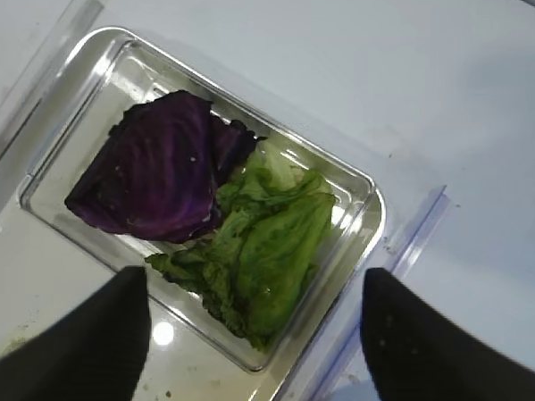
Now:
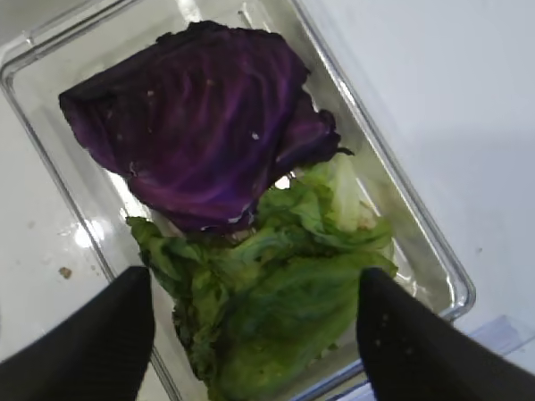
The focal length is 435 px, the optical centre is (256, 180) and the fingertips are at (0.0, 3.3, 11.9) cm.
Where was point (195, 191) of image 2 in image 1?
[173, 213]
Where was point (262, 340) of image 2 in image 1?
[264, 287]
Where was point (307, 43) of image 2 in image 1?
[201, 85]
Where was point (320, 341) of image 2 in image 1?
[300, 266]
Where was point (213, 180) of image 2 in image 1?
[181, 200]
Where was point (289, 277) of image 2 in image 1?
[259, 235]
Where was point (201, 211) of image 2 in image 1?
[182, 223]
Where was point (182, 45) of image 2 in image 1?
[125, 129]
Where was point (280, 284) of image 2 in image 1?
[254, 243]
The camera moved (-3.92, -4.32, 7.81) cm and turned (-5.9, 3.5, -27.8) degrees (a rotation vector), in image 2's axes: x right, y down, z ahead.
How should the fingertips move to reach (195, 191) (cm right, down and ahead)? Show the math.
Match in image 1: (173, 213)
Lens distortion: small
With the camera's turn undone = (173, 213) rotated by (5.9, -3.5, 27.8) degrees = (151, 120)
Disparity in y = 120 - 191 = -71 px
Pixels from centre = 120 - 180 = -60 px
Depth = (focal length · move down - pixels from centre · move ahead) / disparity = (435 · (-4.32) - (-60) · 7.81) / (-71) = (-1879.2 - (-468.6)) / (-71) = -1410.6 / (-71) = 19.9 cm
Right of the camera = (x - centre x) · depth / focal length = (195 - 256) · 19.9 / 435 = -2.8 cm
Down from the camera = (y - centre y) · depth / focal length = (191 - 180) · 19.9 / 435 = 0.5 cm
Offset = (right, down, depth) - fingertips = (-2.8, 0.5, 19.9) - (0.0, 3.3, 11.9) = (-2.8, -2.8, 8.0) cm
Would the fingertips close on that exact spot? no
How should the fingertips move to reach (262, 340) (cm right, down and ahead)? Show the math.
Match in image 1: (264, 287)
Lens distortion: small
With the camera's turn undone = (264, 287) rotated by (5.9, -3.5, 27.8) degrees = (199, 228)
Disparity in y = 228 - 340 = -112 px
Pixels from centre = 228 - 180 = 48 px
Depth = (focal length · move down - pixels from centre · move ahead) / disparity = (435 · (-4.32) - 48 · 7.81) / (-112) = (-1879.2 - 374.88) / (-112) = -2254.08 / (-112) = 20.1 cm
Right of the camera = (x - centre x) · depth / focal length = (262 - 256) · 20.1 / 435 = 0.3 cm
Down from the camera = (y - centre y) · depth / focal length = (340 - 180) · 20.1 / 435 = 7.4 cm
Offset = (right, down, depth) - fingertips = (0.3, 7.4, 20.1) - (0.0, 3.3, 11.9) = (0.3, 4.1, 8.2) cm
Would the fingertips close on that exact spot? no
